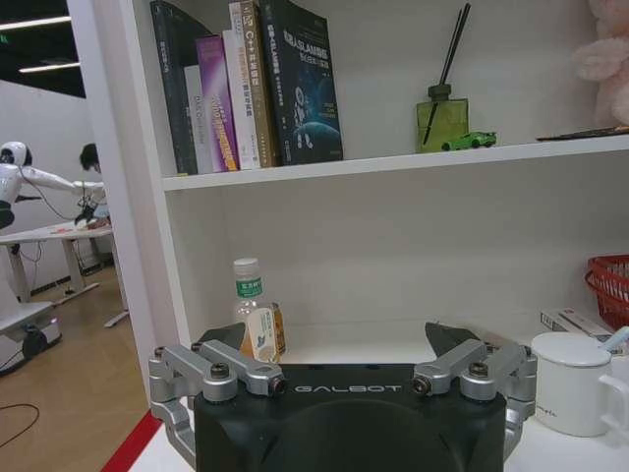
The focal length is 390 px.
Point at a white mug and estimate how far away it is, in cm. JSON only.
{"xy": [570, 382], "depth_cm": 44.7}
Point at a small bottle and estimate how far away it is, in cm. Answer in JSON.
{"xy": [251, 310], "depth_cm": 61.9}
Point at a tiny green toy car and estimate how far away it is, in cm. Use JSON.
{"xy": [471, 141], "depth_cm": 56.8}
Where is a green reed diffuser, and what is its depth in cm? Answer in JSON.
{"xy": [441, 117], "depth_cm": 69.7}
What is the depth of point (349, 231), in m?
0.799
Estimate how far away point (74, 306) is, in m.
3.616
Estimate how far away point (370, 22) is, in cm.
70.7
